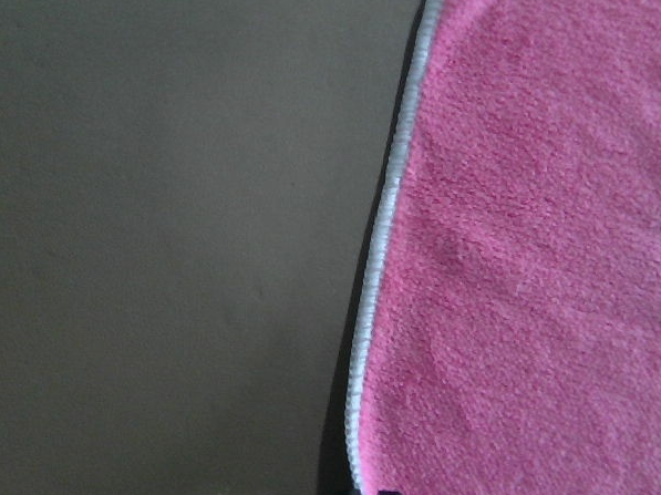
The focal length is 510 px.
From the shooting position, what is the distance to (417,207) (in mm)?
181

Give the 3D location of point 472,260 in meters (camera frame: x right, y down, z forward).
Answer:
(0.050, 0.005, 0.180)

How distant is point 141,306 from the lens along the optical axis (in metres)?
0.172

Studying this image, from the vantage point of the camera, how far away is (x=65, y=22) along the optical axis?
182 mm

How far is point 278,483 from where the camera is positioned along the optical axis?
169mm

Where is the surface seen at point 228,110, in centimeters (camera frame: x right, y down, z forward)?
(-3.6, -4.9, 18.3)

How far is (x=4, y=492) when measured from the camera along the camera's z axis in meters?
0.162

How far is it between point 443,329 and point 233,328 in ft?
0.235

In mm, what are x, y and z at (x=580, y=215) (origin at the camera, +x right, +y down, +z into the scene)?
(91, -12, 186)

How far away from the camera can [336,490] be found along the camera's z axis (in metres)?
0.170

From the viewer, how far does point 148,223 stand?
176 mm

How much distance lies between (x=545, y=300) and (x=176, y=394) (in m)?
0.130

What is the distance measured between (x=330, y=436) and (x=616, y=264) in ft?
0.388

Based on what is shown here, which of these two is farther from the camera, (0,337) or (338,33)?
(338,33)

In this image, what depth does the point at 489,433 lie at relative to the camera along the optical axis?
0.174 meters

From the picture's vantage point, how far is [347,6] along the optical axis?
19.1cm

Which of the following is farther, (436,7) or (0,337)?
(436,7)

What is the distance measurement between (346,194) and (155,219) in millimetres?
66

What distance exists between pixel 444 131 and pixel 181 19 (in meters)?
0.103
